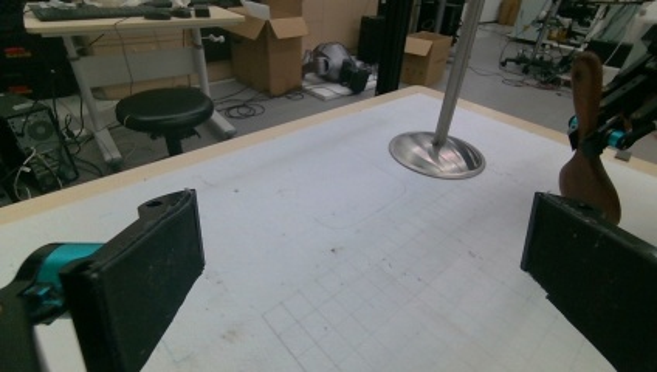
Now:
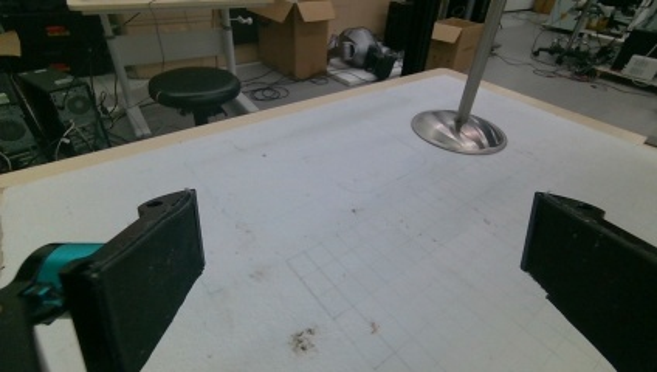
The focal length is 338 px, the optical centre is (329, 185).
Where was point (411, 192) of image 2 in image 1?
[392, 225]
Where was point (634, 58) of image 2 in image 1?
hidden
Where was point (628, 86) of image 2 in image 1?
hidden
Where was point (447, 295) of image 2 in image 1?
[436, 344]
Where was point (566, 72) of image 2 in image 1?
[532, 81]
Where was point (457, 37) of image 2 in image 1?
[429, 50]
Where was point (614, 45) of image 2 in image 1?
[574, 55]
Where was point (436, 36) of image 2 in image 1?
[408, 50]
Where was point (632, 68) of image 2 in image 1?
hidden
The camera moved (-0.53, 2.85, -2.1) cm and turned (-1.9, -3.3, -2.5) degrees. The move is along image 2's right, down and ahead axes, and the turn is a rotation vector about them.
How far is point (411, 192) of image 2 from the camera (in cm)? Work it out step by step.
Match in image 1: (392, 225)
Lens distortion: small
With the camera's turn undone = (392, 225) rotated by (1.9, 3.3, 2.5) degrees = (411, 217)
Parallax in y = 217 - 192 = 25 px
Pixels from centre = 217 - 185 = 32 px
Depth = (focal length * move down - pixels from centre * move ahead) / parallax = (338 * 2.85 - 32 * (-2.1)) / 25 = (963.3 - (-67.2)) / 25 = 1030.5 / 25 = 41.2 cm
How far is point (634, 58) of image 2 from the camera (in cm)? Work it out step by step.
Match in image 1: hidden, so can't triangulate
Depth ~ 271.7 cm
